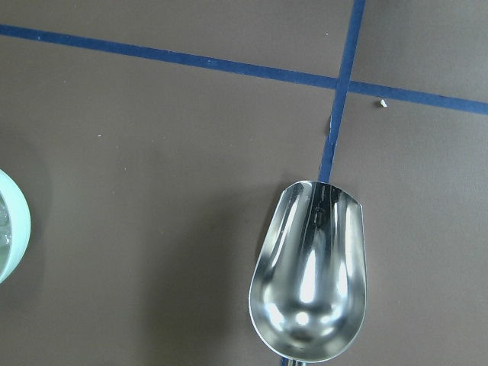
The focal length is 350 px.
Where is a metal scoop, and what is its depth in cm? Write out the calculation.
Location: (307, 293)
Endpoints: (254, 273), (365, 273)
Apparent size = 365 - 254 = 111 px
Actual size ≈ 9.6 cm
Distance = focal length × actual size / apparent size = 350 × 9.6 / 111 = 30.3 cm
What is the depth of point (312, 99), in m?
0.320
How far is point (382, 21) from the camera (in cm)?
31.1
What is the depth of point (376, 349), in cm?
33.0
